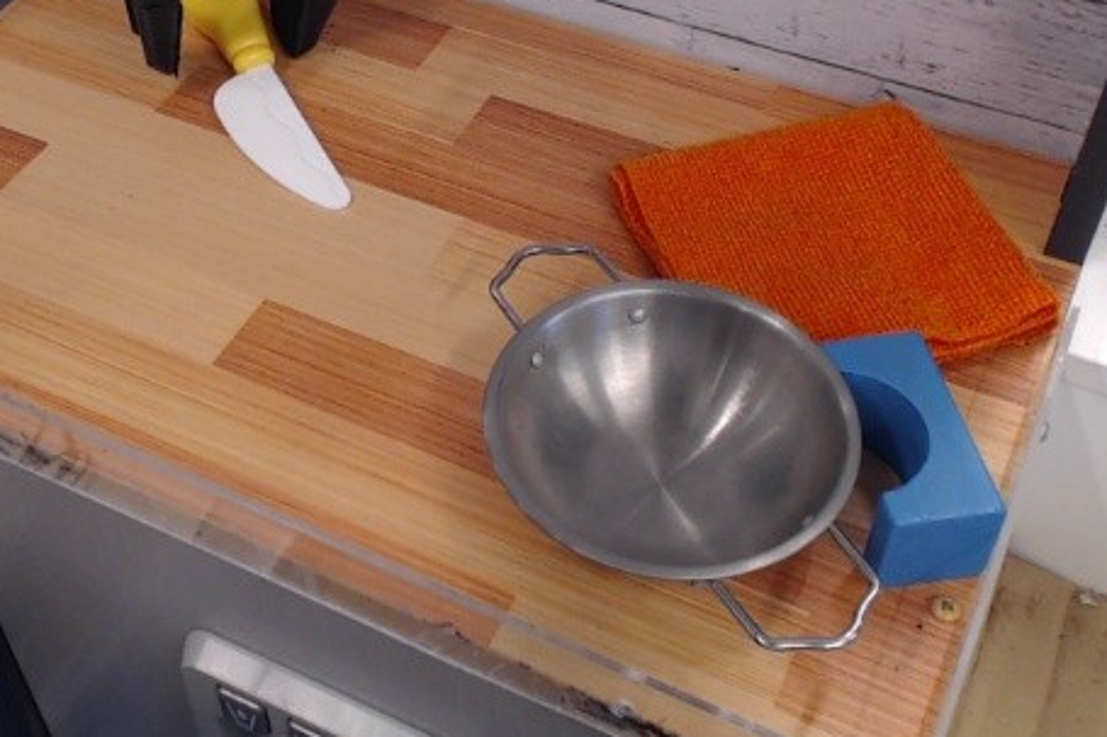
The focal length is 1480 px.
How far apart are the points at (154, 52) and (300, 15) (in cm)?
5.7
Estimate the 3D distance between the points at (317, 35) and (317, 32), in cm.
0.1
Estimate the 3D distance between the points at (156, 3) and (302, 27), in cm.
6.1
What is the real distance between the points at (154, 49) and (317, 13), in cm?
6.1
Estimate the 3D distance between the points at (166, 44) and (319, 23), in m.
0.058
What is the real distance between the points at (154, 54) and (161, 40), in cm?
0.7
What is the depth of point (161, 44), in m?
0.521
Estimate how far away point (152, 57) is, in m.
0.524
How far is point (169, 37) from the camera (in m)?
0.519
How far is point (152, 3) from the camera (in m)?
0.504
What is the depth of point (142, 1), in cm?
50.3
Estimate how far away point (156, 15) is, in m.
0.509
